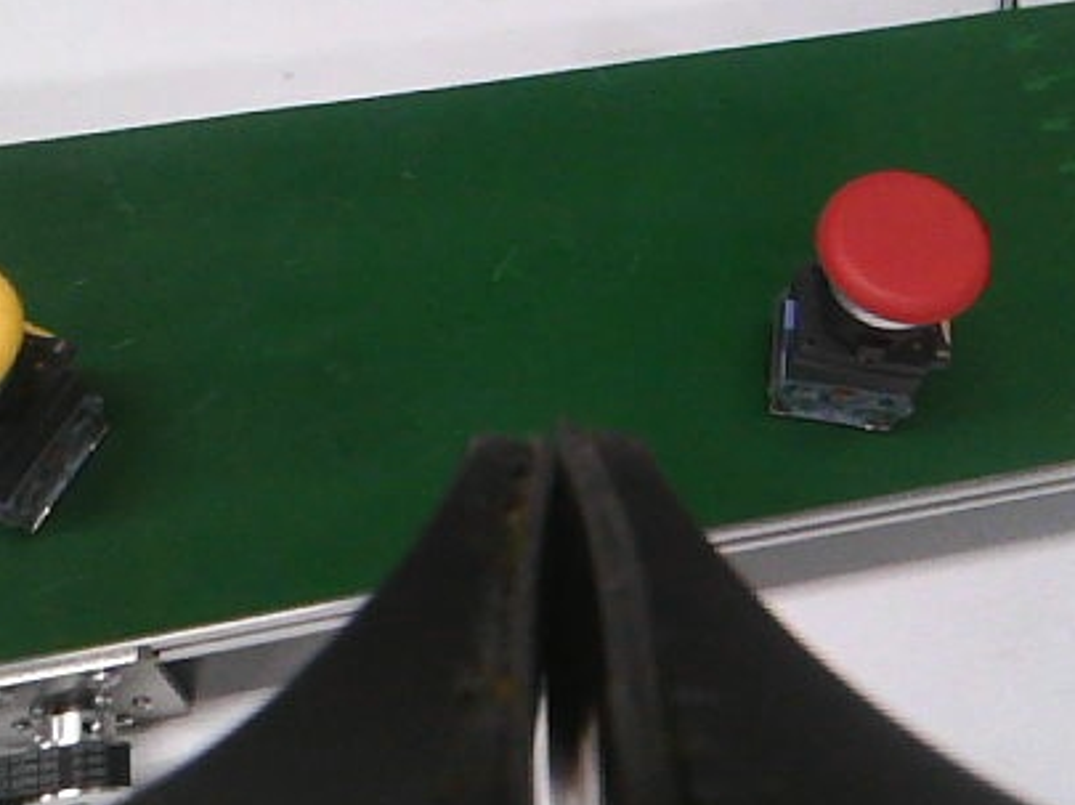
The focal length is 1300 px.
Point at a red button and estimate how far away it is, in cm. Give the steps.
Location: (906, 248)
Edge pixels: (818, 247), (988, 247)
Apparent size = 988 − 818 = 170 px
Physical size ≈ 3.8 cm
Depth = focal length × physical size ÷ apparent size = 1300 × 3.8 ÷ 170 = 29.1 cm
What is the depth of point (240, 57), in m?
0.475
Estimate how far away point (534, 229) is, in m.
0.368
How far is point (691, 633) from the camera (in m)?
0.081
